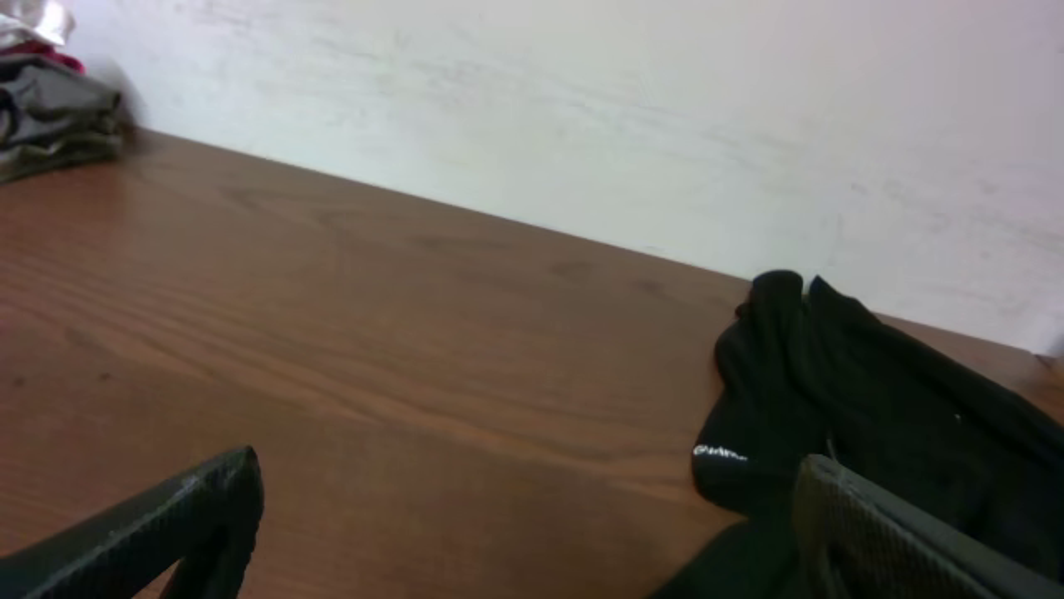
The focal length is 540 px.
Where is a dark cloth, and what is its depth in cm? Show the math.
Pixel: (57, 105)
Edges: (60, 65), (60, 165)
Apparent span = 165 − 65 = 100 px
Actual span ≈ 8.9 cm
Distance = focal length × actual span / apparent span = 540 × 8.9 / 100 = 48.1 cm
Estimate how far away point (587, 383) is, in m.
0.397
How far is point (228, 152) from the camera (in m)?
0.623
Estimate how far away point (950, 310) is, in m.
0.605
